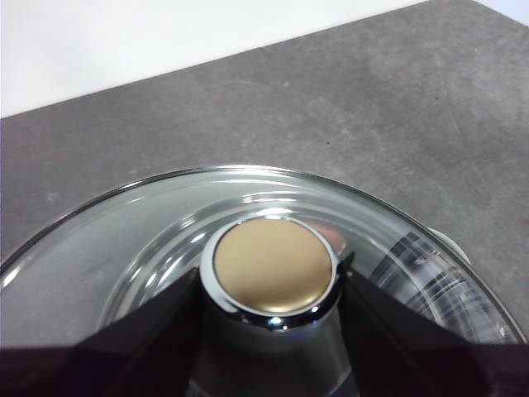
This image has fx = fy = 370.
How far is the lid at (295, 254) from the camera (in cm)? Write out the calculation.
True size ≈ 20.9 cm
Endpoints: (10, 257), (460, 253)
Apparent size = √((460 − 10)² + (257 − 253)²) = 450 px
Depth = focal length × true size ÷ apparent size = 370 × 20.9 ÷ 450 = 17.2 cm
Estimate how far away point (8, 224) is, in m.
0.45
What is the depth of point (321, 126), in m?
0.58
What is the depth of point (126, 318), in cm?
9.1
